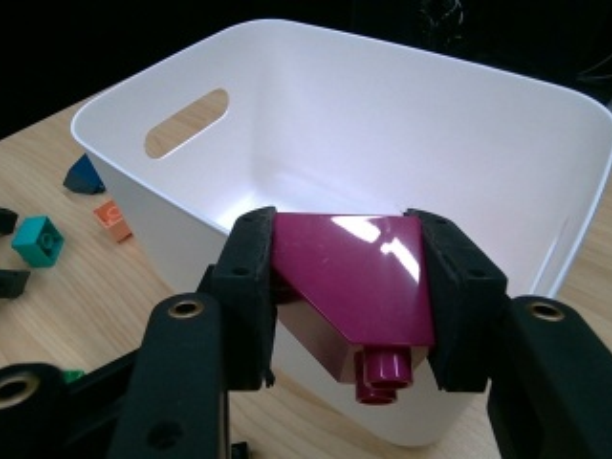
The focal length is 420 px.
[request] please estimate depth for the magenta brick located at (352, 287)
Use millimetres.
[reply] About 89 millimetres.
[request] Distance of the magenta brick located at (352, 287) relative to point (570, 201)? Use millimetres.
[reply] About 192 millimetres.
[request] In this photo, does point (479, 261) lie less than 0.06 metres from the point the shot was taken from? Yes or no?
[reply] No.
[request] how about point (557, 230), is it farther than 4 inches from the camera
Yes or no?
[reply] Yes.
